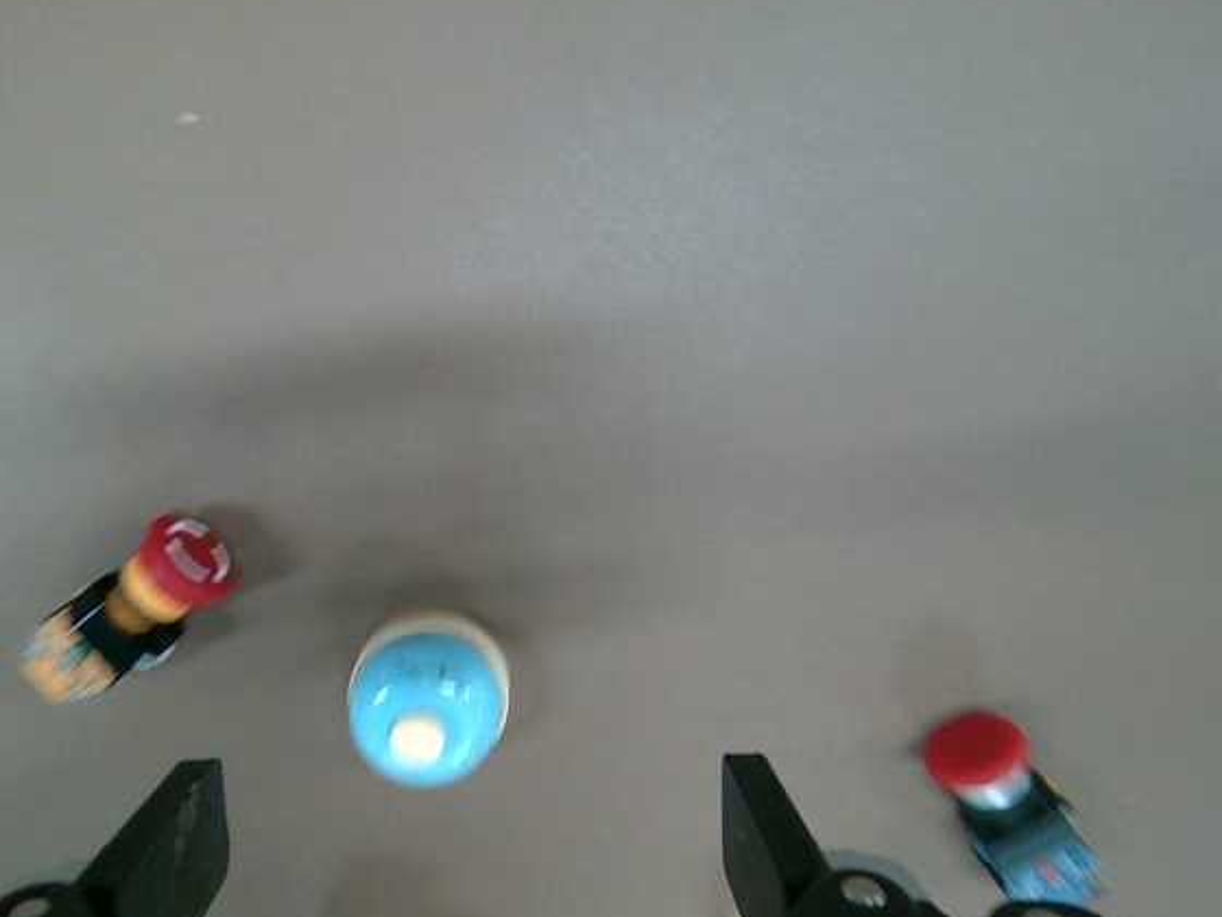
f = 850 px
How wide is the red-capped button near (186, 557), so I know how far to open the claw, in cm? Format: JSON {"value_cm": 3.8}
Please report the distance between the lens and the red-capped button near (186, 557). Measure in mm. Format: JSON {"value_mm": 310}
